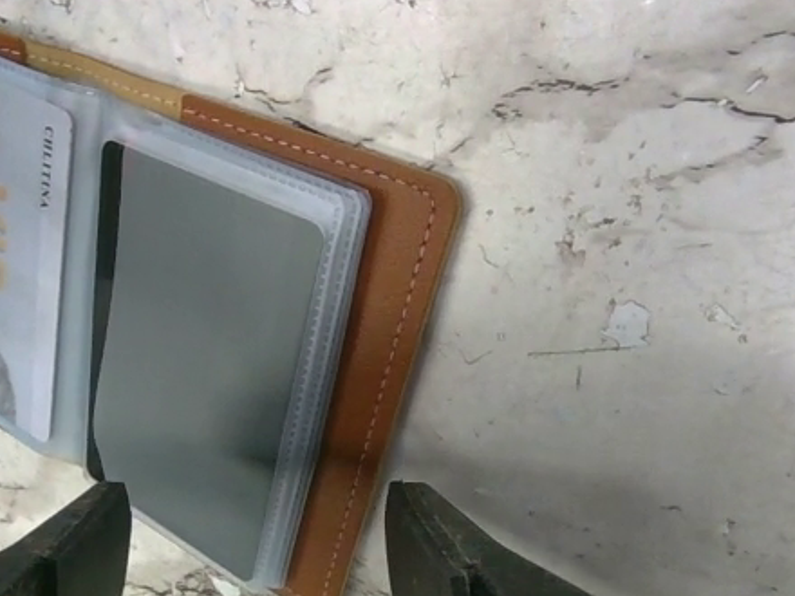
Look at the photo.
[request] fingertips—the grey card at column 217, row 255 distance? (in mm)
[reply] Around 47 millimetres.
[request] Does the extended centerline of the gripper come within 30 millimetres of the card holder at column 409, row 197?
[reply] Nope.
[request] how much further forward from the gripper tips to the card holder at column 409, row 197
(in mm)
[reply] Around 29 millimetres.
